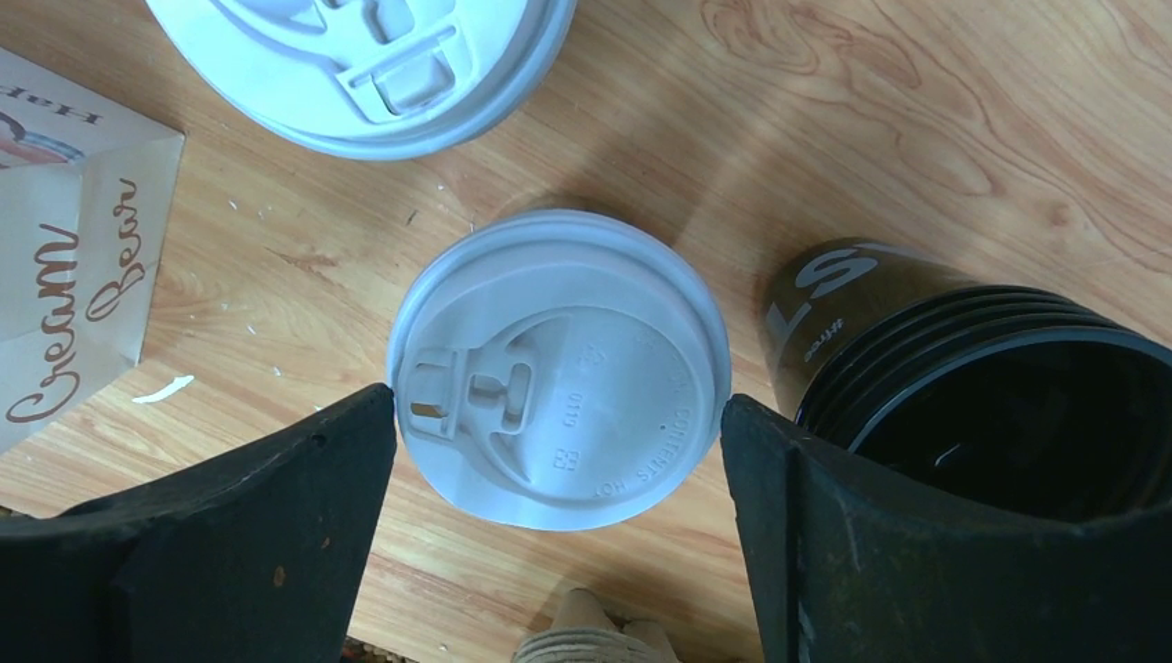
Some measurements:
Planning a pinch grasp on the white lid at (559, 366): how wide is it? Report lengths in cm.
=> roughly 8.1 centimetres
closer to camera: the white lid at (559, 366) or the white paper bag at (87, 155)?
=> The white lid is the nearer one.
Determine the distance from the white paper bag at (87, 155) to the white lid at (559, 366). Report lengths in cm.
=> I'd say 15.7 centimetres.
